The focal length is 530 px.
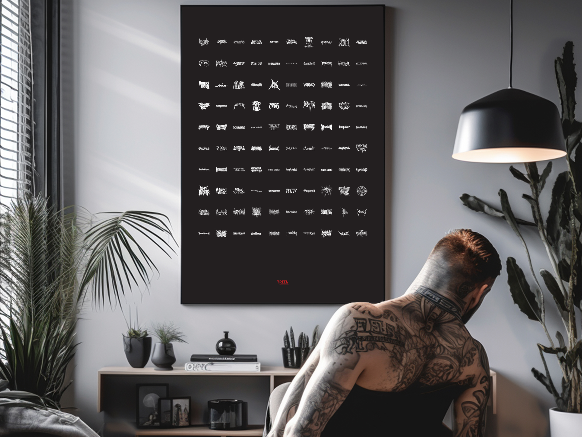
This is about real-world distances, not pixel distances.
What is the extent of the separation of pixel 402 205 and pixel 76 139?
7.16 ft

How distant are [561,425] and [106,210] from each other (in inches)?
120

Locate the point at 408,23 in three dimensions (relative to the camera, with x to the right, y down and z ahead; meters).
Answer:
(0.78, -1.29, 3.50)

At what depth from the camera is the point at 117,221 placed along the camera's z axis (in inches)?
110

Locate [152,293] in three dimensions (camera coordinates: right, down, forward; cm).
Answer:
(-89, 48, 345)

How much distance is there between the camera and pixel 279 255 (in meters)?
3.44

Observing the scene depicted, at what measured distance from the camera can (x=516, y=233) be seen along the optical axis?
10.9ft

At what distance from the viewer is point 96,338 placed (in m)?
3.45

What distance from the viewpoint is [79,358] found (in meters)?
3.44

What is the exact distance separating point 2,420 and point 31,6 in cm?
252

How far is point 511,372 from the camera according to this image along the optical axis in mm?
3405

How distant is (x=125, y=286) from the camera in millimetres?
3446

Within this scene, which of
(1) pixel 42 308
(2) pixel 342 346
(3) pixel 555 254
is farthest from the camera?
(3) pixel 555 254

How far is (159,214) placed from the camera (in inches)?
129

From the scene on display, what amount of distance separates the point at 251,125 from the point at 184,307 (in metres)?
1.25

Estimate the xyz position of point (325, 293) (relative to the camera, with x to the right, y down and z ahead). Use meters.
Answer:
(0.22, 0.48, 3.42)

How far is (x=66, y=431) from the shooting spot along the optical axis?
7.11ft

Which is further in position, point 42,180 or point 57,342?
point 42,180

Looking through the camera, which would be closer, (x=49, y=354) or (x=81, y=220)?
(x=49, y=354)

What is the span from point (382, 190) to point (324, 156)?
0.44 m

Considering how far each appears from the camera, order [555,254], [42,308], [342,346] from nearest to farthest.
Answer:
[342,346], [42,308], [555,254]

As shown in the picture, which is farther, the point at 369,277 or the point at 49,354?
the point at 369,277

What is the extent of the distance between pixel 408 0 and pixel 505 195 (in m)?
1.43
